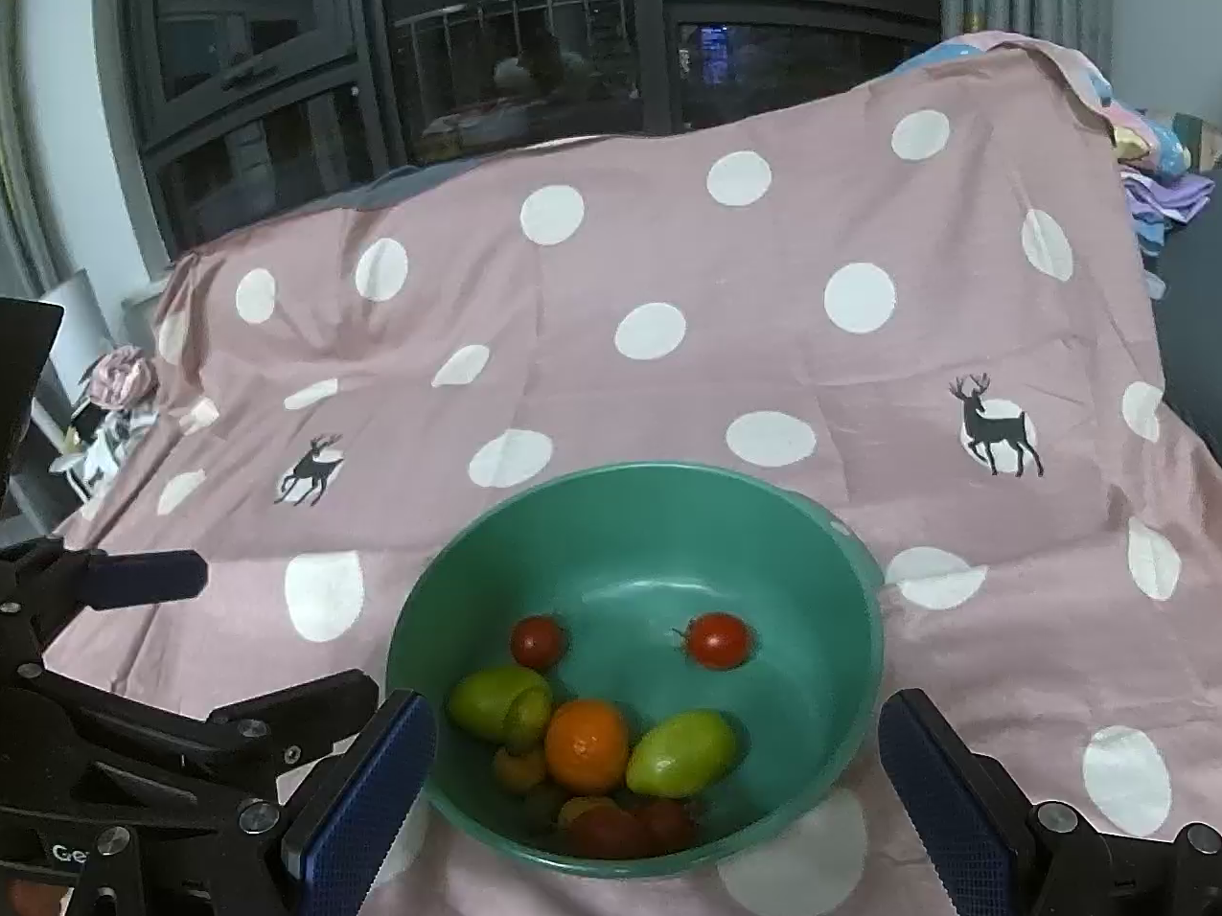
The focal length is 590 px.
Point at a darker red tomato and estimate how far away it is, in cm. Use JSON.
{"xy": [715, 637], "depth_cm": 29.0}
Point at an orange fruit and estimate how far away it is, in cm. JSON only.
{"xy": [587, 733], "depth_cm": 24.0}
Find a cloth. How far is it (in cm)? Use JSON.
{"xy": [773, 296], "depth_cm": 52.7}
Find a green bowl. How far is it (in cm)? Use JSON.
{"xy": [625, 551], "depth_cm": 32.8}
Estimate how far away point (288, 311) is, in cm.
57.5
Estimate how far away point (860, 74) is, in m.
1.003
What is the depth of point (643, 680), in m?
0.298
